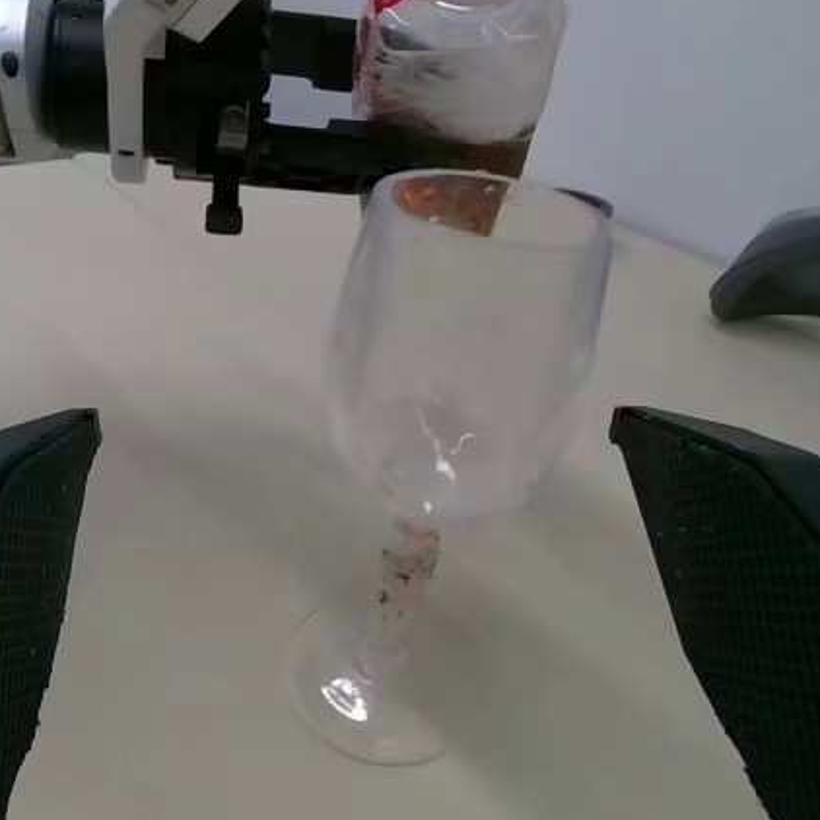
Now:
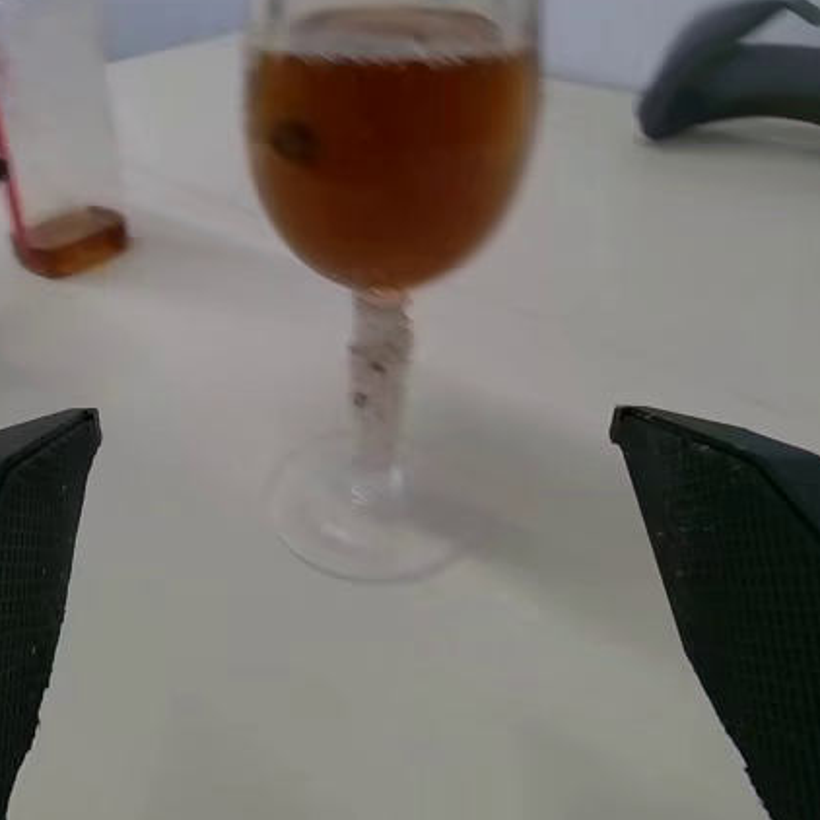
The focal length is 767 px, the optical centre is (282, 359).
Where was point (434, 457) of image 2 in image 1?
[444, 639]
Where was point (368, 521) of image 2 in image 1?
[370, 694]
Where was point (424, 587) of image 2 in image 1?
[409, 776]
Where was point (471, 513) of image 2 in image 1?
[467, 707]
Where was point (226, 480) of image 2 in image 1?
[248, 622]
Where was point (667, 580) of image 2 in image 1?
on the gripper
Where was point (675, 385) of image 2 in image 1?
hidden
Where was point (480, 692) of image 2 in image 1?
out of view
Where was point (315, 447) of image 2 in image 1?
[336, 604]
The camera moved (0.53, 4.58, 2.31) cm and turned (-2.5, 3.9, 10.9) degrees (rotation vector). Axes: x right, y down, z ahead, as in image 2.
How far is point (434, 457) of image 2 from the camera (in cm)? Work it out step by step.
Same point in image 1: (444, 639)
Lens distortion: small
Without the rotation = (444, 639) rotated by (2.5, -3.9, -10.9) degrees = (434, 569)
Parallax in y = 569 - 457 = 112 px
Pixels from centre = 569 - 359 = 210 px
Depth = (focal length × move down - pixels from centre × move ahead) / parallax = (767 × 4.58 - 210 × 2.31) / 112 = (3512.86 - 485.1) / 112 = 3027.76 / 112 = 27.0 cm
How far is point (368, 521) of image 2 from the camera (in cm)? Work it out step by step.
Same point in image 1: (370, 694)
Lens distortion: small
Without the rotation = (370, 694) rotated by (2.5, -3.9, -10.9) degrees = (374, 635)
Parallax in y = 635 - 521 = 114 px
Pixels from centre = 635 - 359 = 276 px
Depth = (focal length × move down - pixels from centre × move ahead) / parallax = (767 × 4.58 - 276 × 2.31) / 114 = (3512.86 - 637.56) / 114 = 2875.3 / 114 = 25.2 cm
